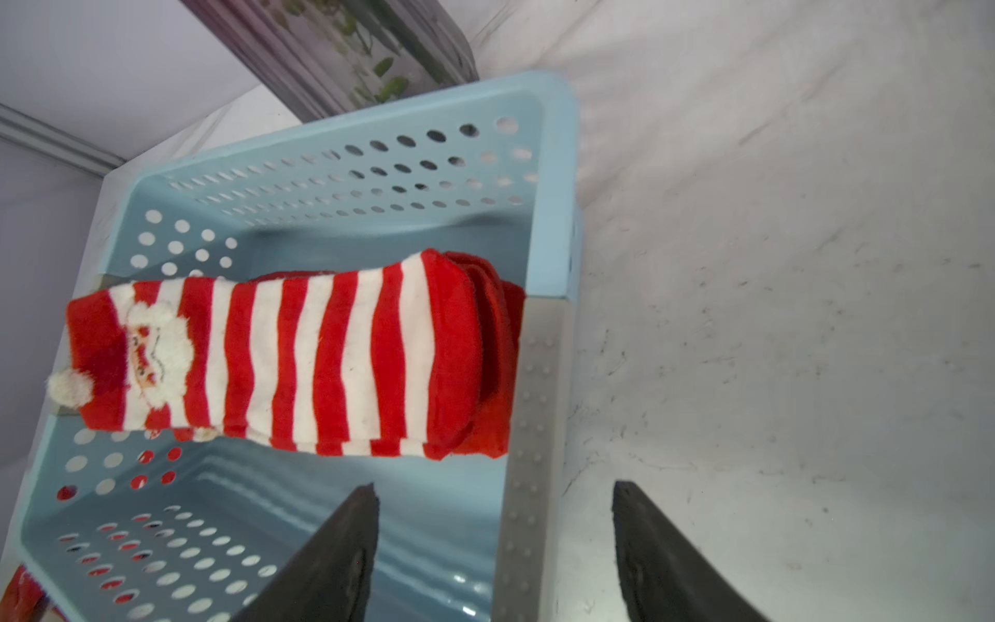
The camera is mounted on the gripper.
Operator: Suppose a half-photo thumbnail must exclude the part of the basket at (160, 525). Which half, right or left, should it show?
Robot: right
Operator: To push the basket at (160, 525) out of the shot without it ever being centred, should the camera turn right or left?
Robot: right
